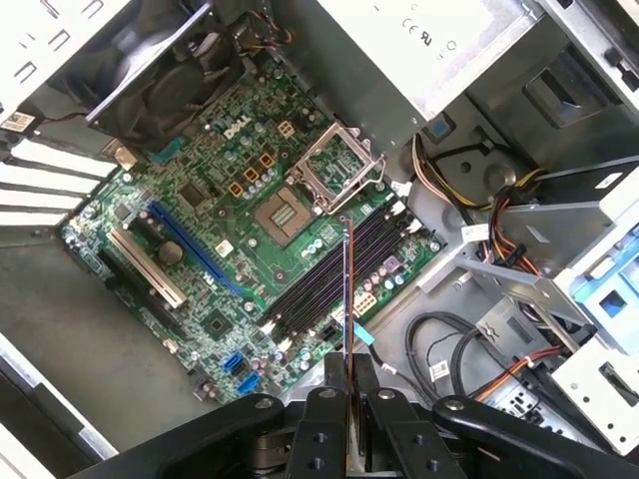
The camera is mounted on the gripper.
The breadth of the processor chip at (283, 215) is about 4.0cm.
As far as I can tell, the motherboard is 34.8cm from the camera.
Seen from the camera, the processor chip at (283, 215) lies at a depth of 34.6cm.
